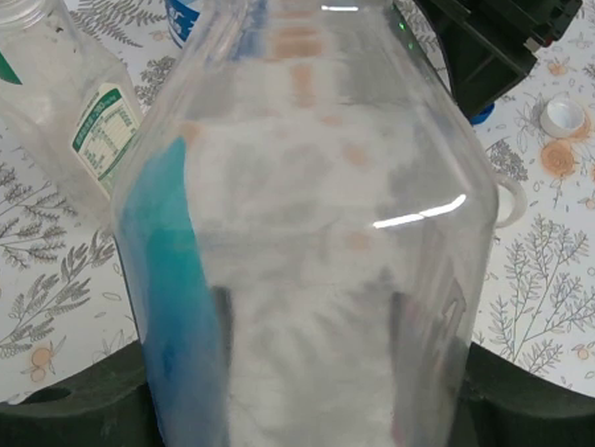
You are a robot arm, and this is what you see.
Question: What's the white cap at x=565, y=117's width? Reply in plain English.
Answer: From the image, the width of the white cap at x=565, y=117 is estimated at 3.5 cm.

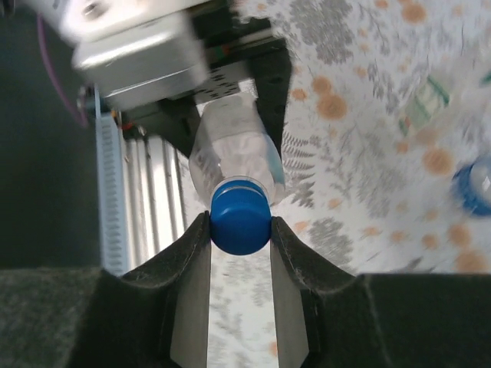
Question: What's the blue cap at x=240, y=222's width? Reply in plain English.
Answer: From the image, the width of the blue cap at x=240, y=222 is estimated at 2.7 cm.

